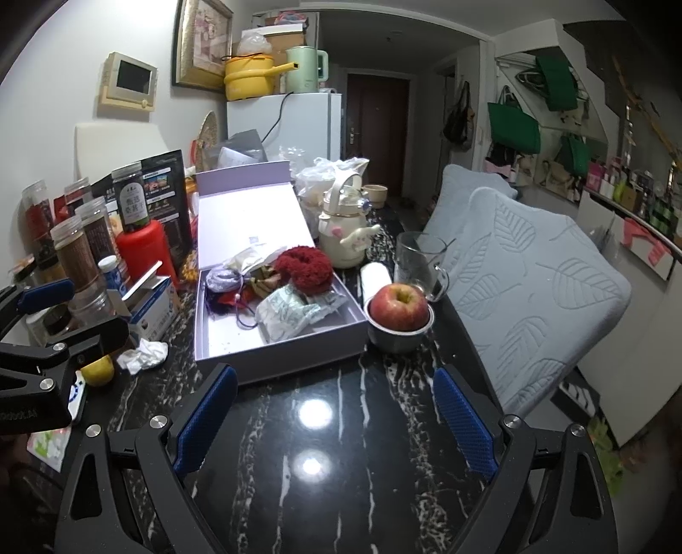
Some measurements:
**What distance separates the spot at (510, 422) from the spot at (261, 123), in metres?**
The spot at (261, 123) lies at a distance from the spot at (510, 422) of about 1.223 metres.

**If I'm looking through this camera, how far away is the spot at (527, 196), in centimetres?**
The camera sees the spot at (527, 196) at a depth of 168.1 centimetres.

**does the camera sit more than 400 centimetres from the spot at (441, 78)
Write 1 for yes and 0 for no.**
0

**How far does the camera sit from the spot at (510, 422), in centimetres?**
The camera is separated from the spot at (510, 422) by 6.2 centimetres.

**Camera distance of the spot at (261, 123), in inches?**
The spot at (261, 123) lies at roughly 36.9 inches from the camera.

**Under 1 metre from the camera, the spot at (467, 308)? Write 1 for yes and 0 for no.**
1

